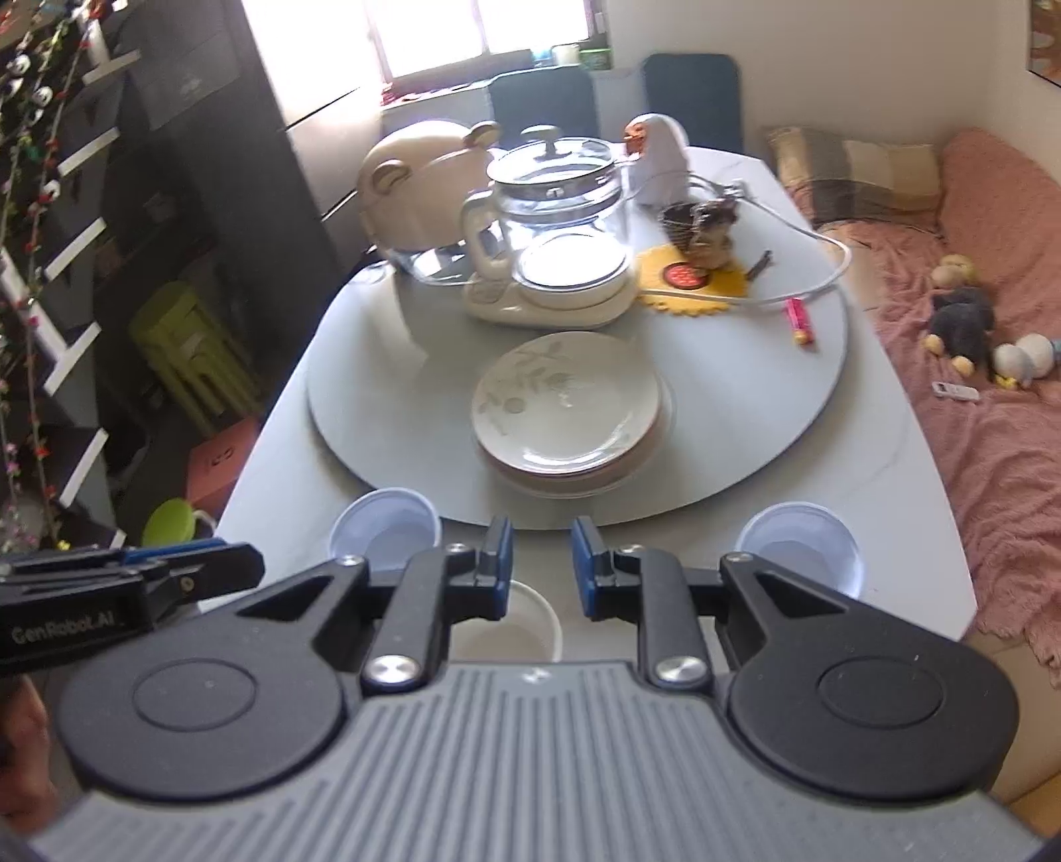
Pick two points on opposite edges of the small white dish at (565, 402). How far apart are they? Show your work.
Real size ≈ 18.2 cm
Edge pixels: (475, 434), (655, 374)
Size in pixels = sqrt((655 - 475)^2 + (434 - 374)^2) = 190 px
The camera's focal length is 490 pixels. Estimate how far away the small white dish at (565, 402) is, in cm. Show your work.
Distance from the camera = focal length * real size / size in pixels = 490 * 18.2 / 190 = 46.9 cm
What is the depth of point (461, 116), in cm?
158.4
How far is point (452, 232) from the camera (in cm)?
66.9
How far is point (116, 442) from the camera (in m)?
1.526
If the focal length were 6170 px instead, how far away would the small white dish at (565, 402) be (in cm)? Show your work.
Distance from the camera = focal length * real size / size in pixels = 6170 * 18.2 / 190 = 591.0 cm
